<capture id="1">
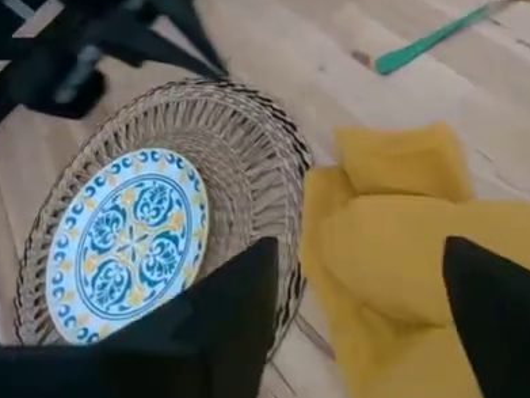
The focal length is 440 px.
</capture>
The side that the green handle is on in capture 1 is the right.
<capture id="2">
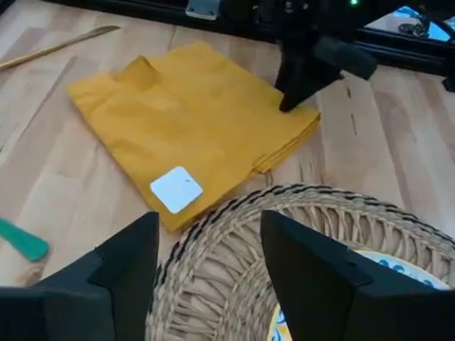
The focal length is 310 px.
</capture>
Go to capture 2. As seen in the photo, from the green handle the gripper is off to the right.
